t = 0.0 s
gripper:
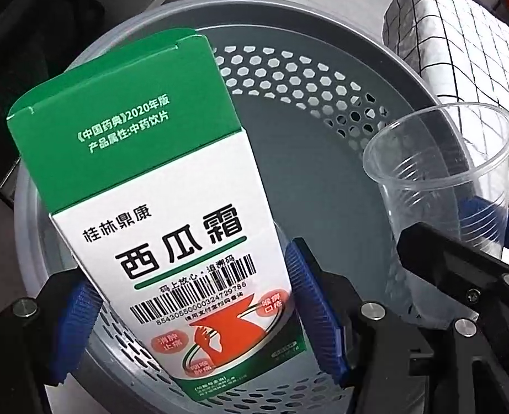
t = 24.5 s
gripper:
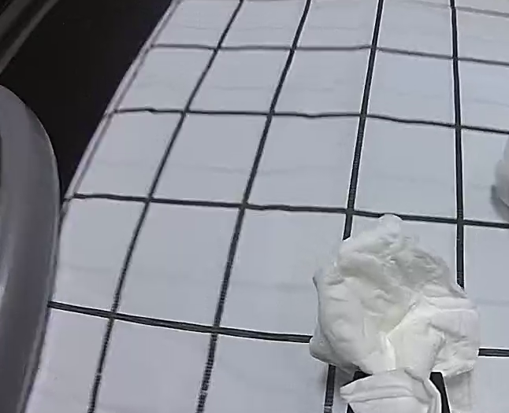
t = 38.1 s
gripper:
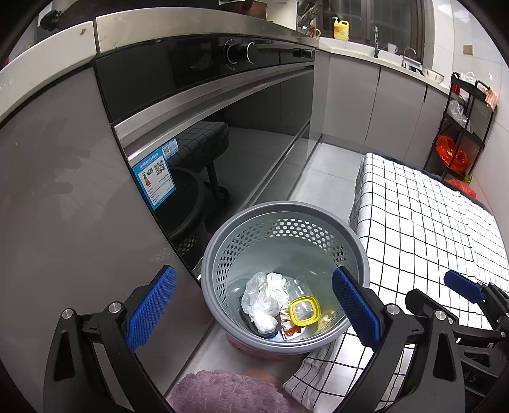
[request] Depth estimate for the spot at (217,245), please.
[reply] 0.317 metres
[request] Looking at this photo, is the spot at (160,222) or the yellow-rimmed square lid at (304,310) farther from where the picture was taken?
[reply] the yellow-rimmed square lid at (304,310)
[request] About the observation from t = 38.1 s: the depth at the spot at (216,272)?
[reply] 0.312 metres
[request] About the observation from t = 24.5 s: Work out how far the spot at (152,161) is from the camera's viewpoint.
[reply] 0.199 metres
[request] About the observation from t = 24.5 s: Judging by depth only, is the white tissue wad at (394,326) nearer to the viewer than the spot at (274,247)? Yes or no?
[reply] yes
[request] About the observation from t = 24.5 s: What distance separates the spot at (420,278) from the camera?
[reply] 0.118 metres
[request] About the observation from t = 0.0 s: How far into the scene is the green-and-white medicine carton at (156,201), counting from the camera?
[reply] 0.074 metres
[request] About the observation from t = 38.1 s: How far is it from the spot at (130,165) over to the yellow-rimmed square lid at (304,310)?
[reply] 0.446 metres
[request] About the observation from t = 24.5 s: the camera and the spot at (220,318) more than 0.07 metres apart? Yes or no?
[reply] yes
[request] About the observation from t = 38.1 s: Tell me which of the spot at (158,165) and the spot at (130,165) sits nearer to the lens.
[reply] the spot at (130,165)
